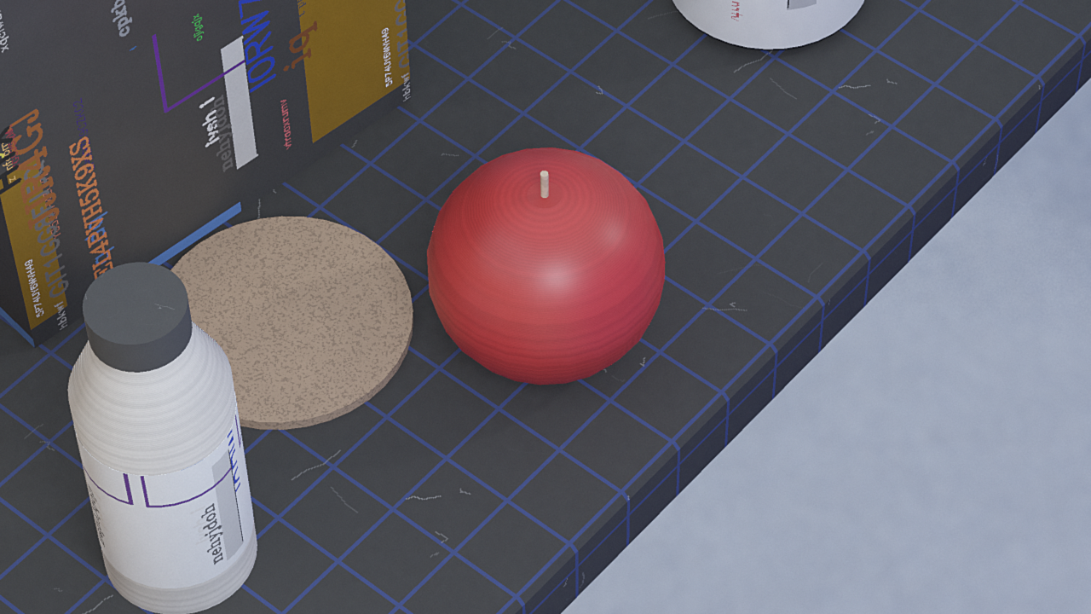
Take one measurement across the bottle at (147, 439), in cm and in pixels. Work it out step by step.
Actual size ≈ 4.7 cm
Opposite edges: (80, 451), (238, 425)
Size in the image = sqrt((238 - 80)^2 + (451 - 425)^2) = 160 px
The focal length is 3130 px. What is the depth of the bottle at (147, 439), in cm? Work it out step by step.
Depth = focal length * actual size / size in the image = 3130 * 4.7 / 160 = 91.9 cm
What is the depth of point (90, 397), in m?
0.906
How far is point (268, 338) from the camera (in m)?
1.037
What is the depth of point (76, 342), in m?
1.043
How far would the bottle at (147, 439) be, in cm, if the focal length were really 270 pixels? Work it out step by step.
Depth = focal length * actual size / size in the image = 270 * 4.7 / 160 = 7.9 cm
